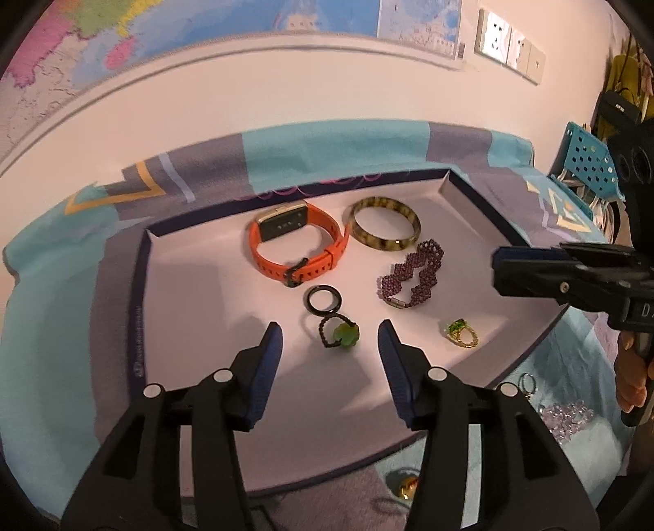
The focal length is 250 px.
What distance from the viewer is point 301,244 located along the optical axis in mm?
190

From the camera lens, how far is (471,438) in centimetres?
10.4

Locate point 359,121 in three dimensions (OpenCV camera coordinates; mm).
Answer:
(38, -176, 275)

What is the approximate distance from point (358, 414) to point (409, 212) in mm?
169

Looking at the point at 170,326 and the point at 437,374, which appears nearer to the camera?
the point at 437,374

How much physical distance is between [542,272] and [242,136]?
0.280m

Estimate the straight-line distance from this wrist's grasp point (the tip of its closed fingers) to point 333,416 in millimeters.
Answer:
49

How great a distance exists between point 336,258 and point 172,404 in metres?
0.134

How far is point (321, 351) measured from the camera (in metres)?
0.140

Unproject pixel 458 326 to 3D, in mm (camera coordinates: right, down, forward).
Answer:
(83, 41, 143)

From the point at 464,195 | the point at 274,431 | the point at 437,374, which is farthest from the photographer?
the point at 464,195

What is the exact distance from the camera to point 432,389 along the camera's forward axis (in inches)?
2.66

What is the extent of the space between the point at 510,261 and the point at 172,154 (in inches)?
11.85

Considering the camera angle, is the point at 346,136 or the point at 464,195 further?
the point at 346,136

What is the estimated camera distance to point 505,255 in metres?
0.108

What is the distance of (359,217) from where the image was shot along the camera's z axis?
215 millimetres

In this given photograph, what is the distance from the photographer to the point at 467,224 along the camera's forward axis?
0.224 meters

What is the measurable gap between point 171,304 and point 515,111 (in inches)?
24.94

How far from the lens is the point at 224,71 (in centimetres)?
18.0

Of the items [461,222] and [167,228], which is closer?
[167,228]

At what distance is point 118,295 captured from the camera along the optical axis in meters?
0.148

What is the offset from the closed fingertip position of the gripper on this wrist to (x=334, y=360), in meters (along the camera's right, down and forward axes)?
(0.003, 0.020, 0.006)

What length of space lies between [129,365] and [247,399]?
8.4 cm

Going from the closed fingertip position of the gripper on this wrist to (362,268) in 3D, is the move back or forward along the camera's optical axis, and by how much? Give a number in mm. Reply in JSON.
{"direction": "forward", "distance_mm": 50}

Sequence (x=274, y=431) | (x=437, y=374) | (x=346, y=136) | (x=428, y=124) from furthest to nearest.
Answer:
1. (x=428, y=124)
2. (x=346, y=136)
3. (x=274, y=431)
4. (x=437, y=374)

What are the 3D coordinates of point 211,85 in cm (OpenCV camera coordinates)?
(-11.9, -18.0, 18.7)

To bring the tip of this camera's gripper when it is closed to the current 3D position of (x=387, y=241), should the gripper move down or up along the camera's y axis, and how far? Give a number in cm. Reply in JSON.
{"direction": "up", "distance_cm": 5.1}
